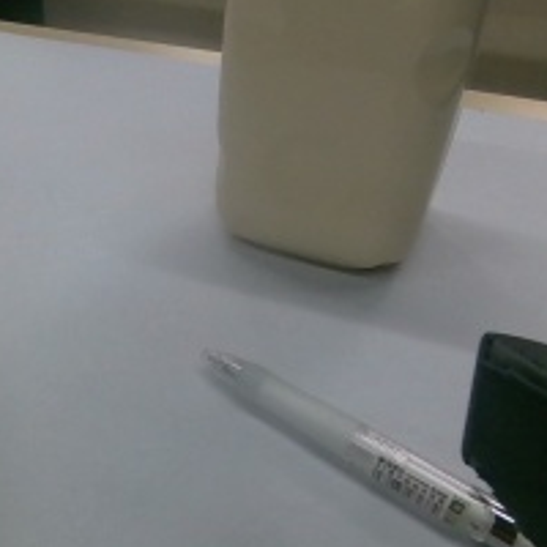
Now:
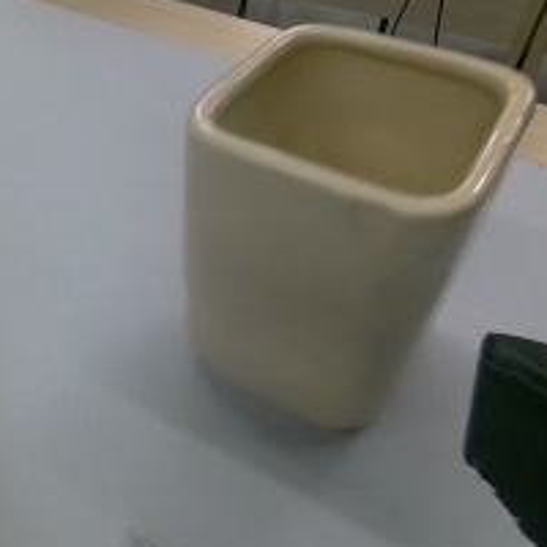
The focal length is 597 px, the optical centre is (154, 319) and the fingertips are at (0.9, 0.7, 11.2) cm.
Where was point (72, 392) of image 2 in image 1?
[111, 271]
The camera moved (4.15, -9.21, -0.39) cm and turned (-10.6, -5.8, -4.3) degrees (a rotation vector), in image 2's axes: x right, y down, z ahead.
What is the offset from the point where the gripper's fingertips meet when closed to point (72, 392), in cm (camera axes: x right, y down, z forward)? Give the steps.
Match in image 1: (111, 271)
Lens distortion: small
Corrected for the turn = (111, 271) rotated by (10.6, 5.8, 4.3) degrees = (179, 156)
Parallax in y = 156 - 392 = -236 px
Pixels from centre = 156 - 319 = -163 px
Depth = (focal length × move down - pixels from centre × move ahead) / parallax = (597 × (-9.21) - (-163) × (-0.39)) / (-236) = (-5498.37 - 63.57) / (-236) = -5561.94 / (-236) = 23.6 cm
Right of the camera = (x - centre x) × depth / focal length = (72 - 154) × 23.6 / 597 = -3.2 cm
Down from the camera = (y - centre y) × depth / focal length = (392 - 319) × 23.6 / 597 = 2.9 cm
From the fingertips = (right, down, depth) - fingertips = (-3.2, 2.9, 23.6) - (0.9, 0.7, 11.2) = (-4.1, 2.2, 12.4) cm
Would the fingertips close on that exact spot? no
